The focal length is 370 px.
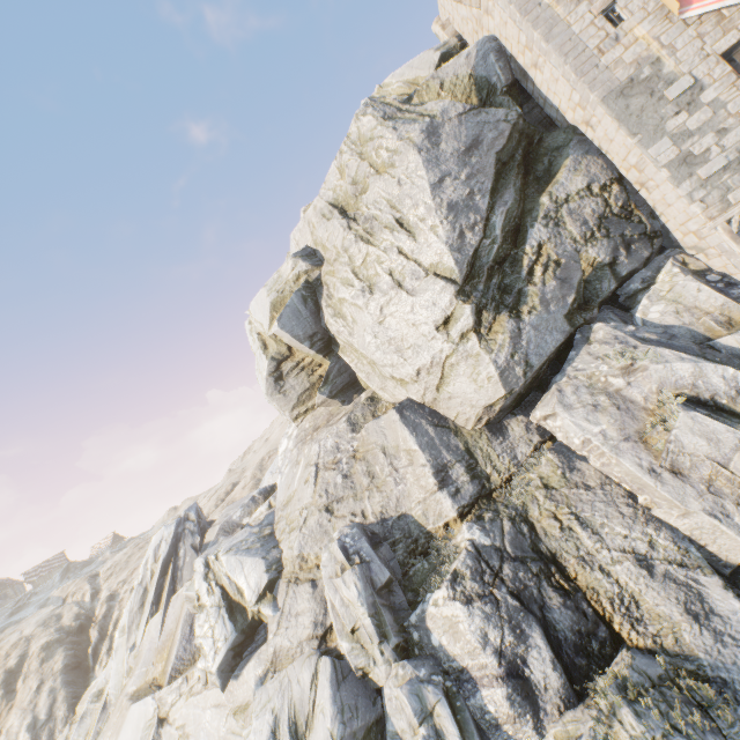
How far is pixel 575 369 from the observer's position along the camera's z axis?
41.1 ft

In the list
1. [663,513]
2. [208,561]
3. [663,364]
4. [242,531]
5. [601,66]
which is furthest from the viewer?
[242,531]

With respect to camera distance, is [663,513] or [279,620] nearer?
[663,513]

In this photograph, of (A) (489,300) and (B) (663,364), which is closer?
(B) (663,364)

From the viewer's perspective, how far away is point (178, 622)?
17625 millimetres

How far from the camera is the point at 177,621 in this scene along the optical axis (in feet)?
58.9

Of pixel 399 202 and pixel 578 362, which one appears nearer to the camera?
pixel 578 362

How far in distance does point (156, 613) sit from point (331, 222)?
21913mm

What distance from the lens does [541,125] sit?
15.5 meters

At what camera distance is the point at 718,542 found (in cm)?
925

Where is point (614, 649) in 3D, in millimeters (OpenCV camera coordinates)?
(5969, 6816, 9031)

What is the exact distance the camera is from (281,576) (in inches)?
589

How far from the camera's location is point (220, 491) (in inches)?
1704

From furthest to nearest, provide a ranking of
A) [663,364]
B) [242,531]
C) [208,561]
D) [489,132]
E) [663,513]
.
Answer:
[242,531], [208,561], [489,132], [663,364], [663,513]

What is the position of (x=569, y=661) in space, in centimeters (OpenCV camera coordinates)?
(489, 716, 907)

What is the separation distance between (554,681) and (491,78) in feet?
65.8

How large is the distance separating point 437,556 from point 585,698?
4649 mm

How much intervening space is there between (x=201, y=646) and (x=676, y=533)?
55.6 feet

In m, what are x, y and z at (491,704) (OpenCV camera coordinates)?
(2.96, 8.13, 8.98)

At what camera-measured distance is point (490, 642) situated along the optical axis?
963cm

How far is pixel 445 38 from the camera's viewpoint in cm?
1773

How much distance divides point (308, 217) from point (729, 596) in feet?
70.5

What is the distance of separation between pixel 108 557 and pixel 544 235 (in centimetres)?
6392
